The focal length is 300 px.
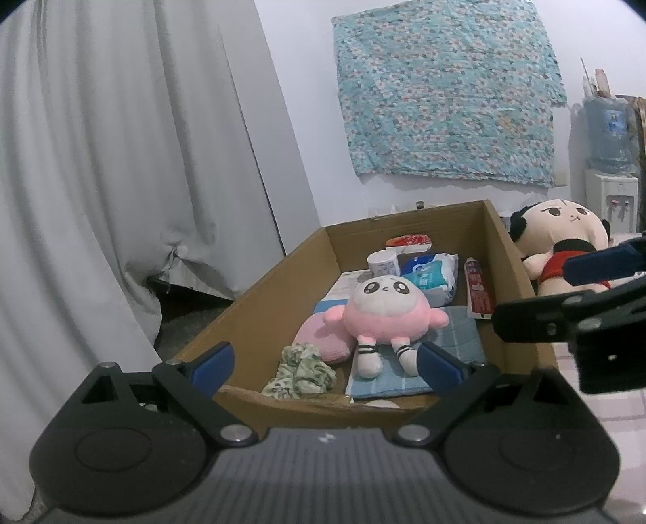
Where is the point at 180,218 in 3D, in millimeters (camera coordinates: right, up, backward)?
(-662, 230, -1239)

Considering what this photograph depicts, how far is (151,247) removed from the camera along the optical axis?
3.712ft

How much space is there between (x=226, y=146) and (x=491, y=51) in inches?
58.07

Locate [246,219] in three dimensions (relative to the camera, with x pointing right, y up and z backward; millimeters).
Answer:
(-408, 251, -1478)

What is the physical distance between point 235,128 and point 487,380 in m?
1.609

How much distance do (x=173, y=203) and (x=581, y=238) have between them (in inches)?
54.42

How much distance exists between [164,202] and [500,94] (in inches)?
67.85

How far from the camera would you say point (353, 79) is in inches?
59.54

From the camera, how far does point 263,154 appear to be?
58.62 inches

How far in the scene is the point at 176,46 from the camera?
102.3cm

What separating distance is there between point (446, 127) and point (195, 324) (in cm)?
170.4

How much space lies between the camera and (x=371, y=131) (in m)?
1.621

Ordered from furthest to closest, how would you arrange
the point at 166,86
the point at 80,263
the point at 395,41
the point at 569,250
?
the point at 395,41, the point at 166,86, the point at 80,263, the point at 569,250

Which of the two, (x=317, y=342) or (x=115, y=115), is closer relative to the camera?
(x=317, y=342)

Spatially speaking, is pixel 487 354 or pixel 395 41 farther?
pixel 395 41

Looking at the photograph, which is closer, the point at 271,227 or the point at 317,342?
the point at 317,342

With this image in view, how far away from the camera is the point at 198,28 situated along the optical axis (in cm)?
110.7

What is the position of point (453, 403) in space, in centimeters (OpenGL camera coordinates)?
(3.4, -3.6, -6.9)

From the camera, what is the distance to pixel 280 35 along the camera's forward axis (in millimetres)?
1262

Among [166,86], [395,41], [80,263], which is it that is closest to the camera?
[80,263]

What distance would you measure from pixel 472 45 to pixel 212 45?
54.70 inches

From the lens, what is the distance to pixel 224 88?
4.334 feet

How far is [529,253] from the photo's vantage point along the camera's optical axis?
0.324 m
